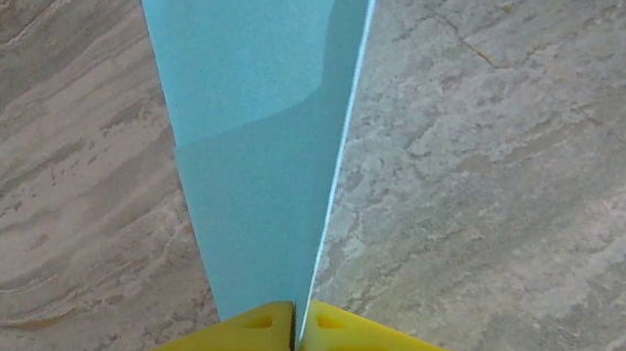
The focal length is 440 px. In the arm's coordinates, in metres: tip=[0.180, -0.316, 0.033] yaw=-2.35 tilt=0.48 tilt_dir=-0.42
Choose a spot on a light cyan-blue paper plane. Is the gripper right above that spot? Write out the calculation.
Light cyan-blue paper plane: at (259, 94)
Going straight down, the gripper lands at: (303, 304)
Offset right in the image ≈ -0.010 m
Offset up in the image ≈ 0.052 m
Image right, in the arm's axes = (cos(yaw), sin(yaw)) = (cos(-2.35), sin(-2.35)) = (-0.703, -0.711)
Image up, in the arm's axes = (-sin(yaw), cos(yaw)) = (0.711, -0.703)
Move = offset right × image right + offset up × image up = -0.010 × (-0.703, -0.711) + 0.052 × (0.711, -0.703) = (0.044, -0.029) m
Target = tip + move = (0.180, -0.316) + (0.044, -0.029) = (0.224, -0.345) m
Length of the move = √(0.044² + (-0.029)²) = 0.053 m
Lined up (within 0.02 m)? 0.053 ≥ 0.02, so no
